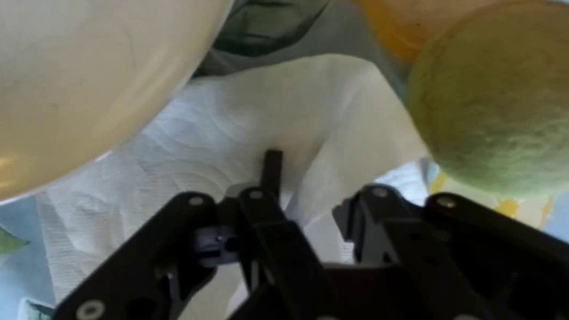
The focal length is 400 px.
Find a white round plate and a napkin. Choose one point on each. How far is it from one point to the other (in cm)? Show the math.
White round plate: pixel (78, 15), depth ≈ 12.8 cm
Napkin: pixel (311, 107), depth ≈ 14.7 cm
Difference across the image ≈ 8.4 cm
Depth difference = 14.7 - 12.8 = 1.9 cm
Straight-line distance = sqrt(difference across the image^2 + depth difference^2) = sqrt(8.4^2 + 1.9^2) = 8.6 cm
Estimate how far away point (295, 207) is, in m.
0.151
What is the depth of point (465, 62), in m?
0.121
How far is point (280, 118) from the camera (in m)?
0.149
